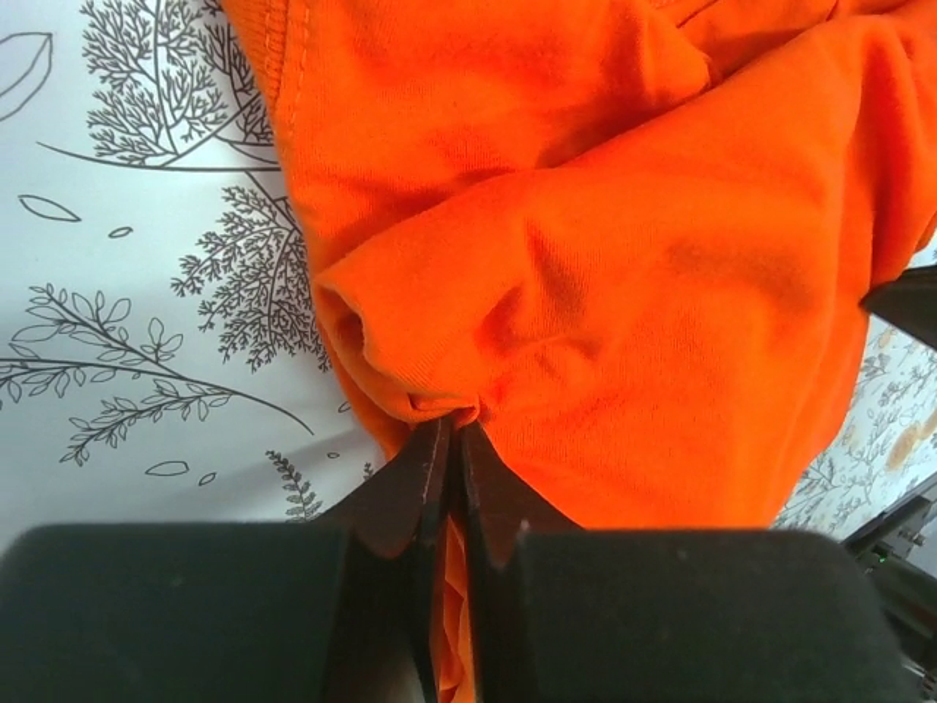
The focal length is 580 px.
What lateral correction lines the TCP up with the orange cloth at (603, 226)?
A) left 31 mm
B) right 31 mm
B) right 31 mm

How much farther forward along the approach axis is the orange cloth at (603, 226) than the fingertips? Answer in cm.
1.3 cm.

